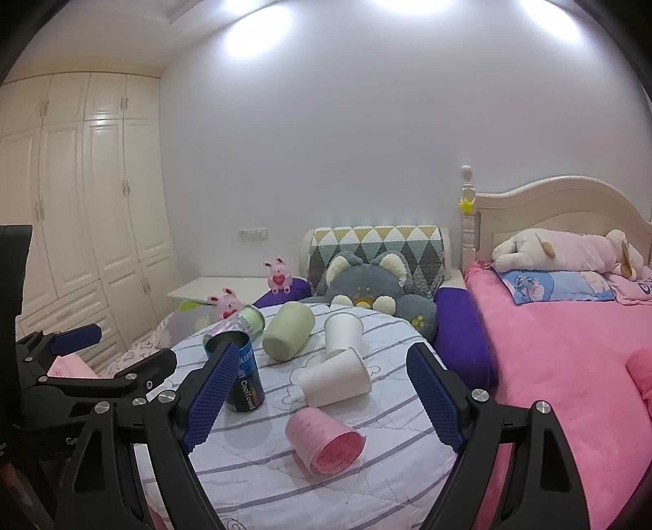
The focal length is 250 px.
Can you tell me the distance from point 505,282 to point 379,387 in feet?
2.782

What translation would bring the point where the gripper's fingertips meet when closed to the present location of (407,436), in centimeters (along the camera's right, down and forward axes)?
(10.0, 14.9, 11.4)

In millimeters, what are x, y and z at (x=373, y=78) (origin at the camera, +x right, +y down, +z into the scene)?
(262, -1021, 959)

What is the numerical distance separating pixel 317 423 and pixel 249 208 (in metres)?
1.489

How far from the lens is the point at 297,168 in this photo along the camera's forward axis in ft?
4.257

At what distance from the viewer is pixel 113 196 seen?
1341 mm

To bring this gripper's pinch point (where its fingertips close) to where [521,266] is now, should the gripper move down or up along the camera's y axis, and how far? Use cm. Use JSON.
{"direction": "up", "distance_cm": 8.8}

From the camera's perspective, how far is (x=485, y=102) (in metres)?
0.798

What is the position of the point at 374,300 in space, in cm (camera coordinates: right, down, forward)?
(20.6, 8.5, 98.6)

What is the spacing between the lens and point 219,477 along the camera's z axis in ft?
0.666

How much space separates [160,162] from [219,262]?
109.7cm

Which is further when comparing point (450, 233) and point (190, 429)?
point (450, 233)

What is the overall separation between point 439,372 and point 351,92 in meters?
1.378

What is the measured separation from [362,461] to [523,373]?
1.649 ft

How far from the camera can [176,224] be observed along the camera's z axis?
1823 millimetres

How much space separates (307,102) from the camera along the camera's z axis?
3.716 feet

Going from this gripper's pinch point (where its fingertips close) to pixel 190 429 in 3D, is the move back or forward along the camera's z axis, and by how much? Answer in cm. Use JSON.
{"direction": "back", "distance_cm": 6.5}

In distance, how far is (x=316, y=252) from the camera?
48.85 inches

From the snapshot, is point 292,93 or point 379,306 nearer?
point 379,306

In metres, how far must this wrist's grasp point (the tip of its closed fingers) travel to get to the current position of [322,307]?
0.480

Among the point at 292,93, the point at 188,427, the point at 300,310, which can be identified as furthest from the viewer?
the point at 292,93

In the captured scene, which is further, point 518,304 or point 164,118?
point 164,118

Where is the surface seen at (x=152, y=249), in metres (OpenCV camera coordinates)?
(-1.411, -0.242, 1.732)

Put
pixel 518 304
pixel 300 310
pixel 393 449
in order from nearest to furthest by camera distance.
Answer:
pixel 393 449
pixel 300 310
pixel 518 304

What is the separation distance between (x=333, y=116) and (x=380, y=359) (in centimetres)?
121.7

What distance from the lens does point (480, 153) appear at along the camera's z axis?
918mm

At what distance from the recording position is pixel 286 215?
4.703ft
